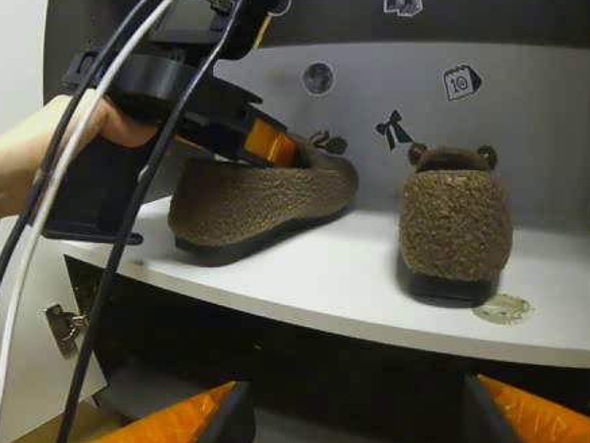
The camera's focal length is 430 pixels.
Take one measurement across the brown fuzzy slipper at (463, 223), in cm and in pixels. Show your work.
Real span ≈ 6.8 cm
Edges: (399, 221), (511, 226)
Apparent span = sqrt((511 - 399)^2 + (226 - 221)^2) = 112 px
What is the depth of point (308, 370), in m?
0.452
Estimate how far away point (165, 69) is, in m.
0.210
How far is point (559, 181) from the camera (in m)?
0.436
